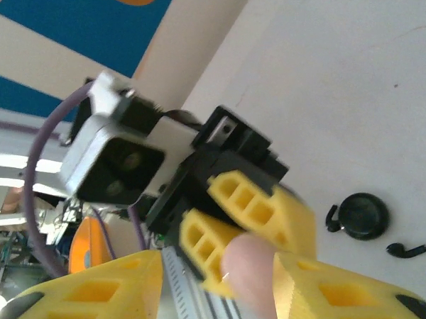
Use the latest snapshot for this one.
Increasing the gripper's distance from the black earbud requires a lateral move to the left.
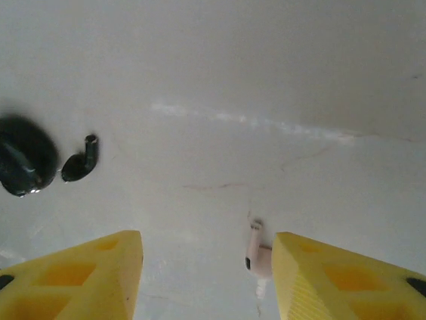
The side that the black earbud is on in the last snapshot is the left.
